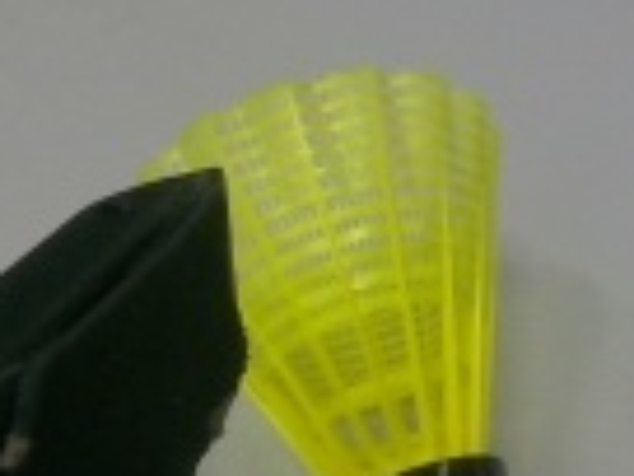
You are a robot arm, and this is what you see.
how far away is pixel (x=473, y=123) from the camera in this shot
Report lengths in cm. Just the number.
16.6
Guess how far pixel (x=622, y=21) is from the lens. Report lengths in cm. Just the number.
26.7
what depth is pixel (x=128, y=319) at
Report lengths in cm. Just the number.
7.8
For this image, determine the depth of pixel (x=594, y=417). Report lengths in cm. Just the number.
17.8
Check: pixel (x=426, y=221) nearer than 9.7 cm to camera? Reply YES or NO.
NO.
